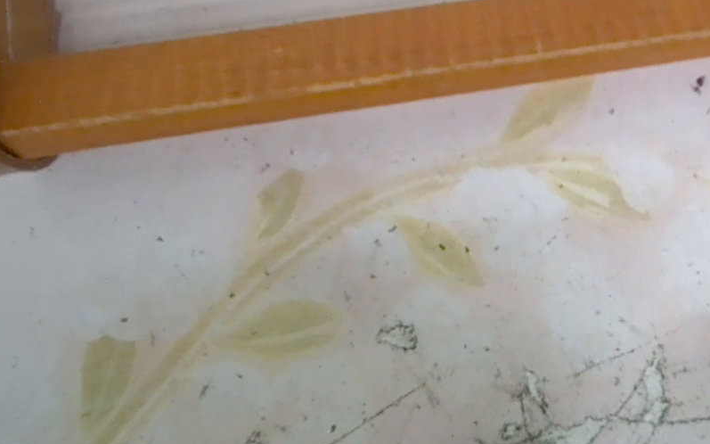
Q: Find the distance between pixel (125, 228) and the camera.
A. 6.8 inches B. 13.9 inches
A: A
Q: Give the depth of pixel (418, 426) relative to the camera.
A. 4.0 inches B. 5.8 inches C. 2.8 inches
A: B
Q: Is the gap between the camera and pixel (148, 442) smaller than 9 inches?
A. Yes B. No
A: A
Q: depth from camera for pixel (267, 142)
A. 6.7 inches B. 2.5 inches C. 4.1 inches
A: A
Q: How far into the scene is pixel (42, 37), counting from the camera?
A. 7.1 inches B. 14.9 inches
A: A
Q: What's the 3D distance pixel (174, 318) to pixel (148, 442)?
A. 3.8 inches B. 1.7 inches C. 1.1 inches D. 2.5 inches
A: C
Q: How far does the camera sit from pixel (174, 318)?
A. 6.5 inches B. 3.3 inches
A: A
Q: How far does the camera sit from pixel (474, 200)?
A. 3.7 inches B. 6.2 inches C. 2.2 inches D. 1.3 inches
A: B
